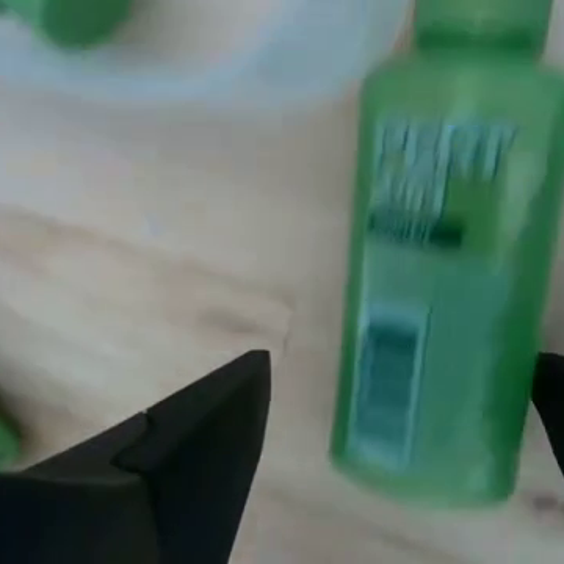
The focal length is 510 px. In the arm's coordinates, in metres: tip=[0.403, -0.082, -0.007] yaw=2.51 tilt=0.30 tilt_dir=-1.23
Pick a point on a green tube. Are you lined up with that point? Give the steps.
Green tube: pixel (459, 282)
Where the gripper would land: (407, 371)
Gap right in the image ≈ 0.012 m
Gap up in the image ≈ 0.025 m
Image right, in the arm's axes = (cos(yaw), sin(yaw)) = (cos(2.51), sin(2.51)) = (-0.807, 0.590)
Image up, in the arm's axes = (-sin(yaw), cos(yaw)) = (-0.590, -0.807)
Move = gap right * image right + gap up * image up = 0.012 * (-0.807, 0.590) + 0.025 * (-0.590, -0.807) = (-0.024, -0.013) m
Goal = tip + move = (0.403, -0.082) + (-0.024, -0.013) = (0.379, -0.095) m
Distance to move = sqrt((-0.024)^2 + (-0.013)^2) = 0.027 m
Lined up (within 0.02 m)? 0.027 >= 0.02, so no
